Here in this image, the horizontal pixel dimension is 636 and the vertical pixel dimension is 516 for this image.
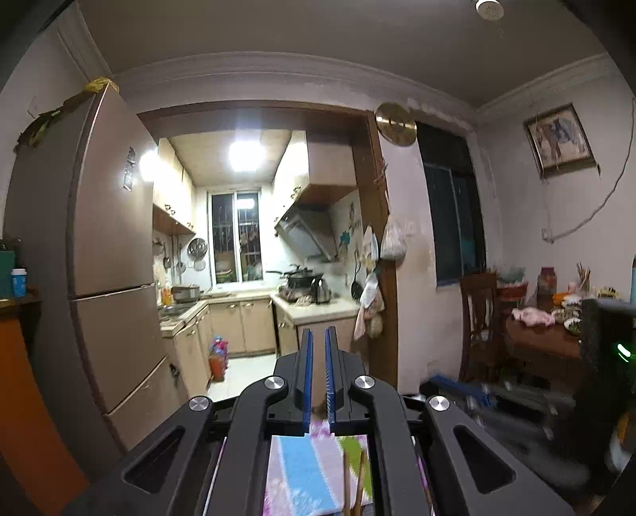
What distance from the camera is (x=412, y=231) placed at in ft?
4.856

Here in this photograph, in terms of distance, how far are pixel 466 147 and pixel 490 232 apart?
881 mm

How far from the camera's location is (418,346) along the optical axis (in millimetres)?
1508

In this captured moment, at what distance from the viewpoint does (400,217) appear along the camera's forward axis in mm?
1447

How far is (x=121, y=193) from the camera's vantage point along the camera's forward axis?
650 millimetres

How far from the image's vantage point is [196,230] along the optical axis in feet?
10.047

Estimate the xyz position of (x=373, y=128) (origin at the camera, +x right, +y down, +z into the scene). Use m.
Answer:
(0.377, -0.953, 1.407)

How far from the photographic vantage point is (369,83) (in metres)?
1.402

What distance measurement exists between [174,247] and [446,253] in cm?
316.4

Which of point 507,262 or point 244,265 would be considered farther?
point 244,265

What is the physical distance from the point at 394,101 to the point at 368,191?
816 mm

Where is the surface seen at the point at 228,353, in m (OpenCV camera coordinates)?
(-1.106, 1.036, 2.794)

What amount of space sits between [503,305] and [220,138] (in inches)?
114.30

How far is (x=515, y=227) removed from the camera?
65.52 inches

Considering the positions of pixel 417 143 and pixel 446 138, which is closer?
pixel 417 143

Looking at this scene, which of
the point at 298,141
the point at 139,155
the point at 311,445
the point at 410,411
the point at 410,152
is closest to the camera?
the point at 410,411

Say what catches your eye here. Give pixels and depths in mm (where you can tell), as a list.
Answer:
- cluttered dining table (545, 334)
- flowered tablecloth (298, 468): 381 mm

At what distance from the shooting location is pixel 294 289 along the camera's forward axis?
219.4 centimetres
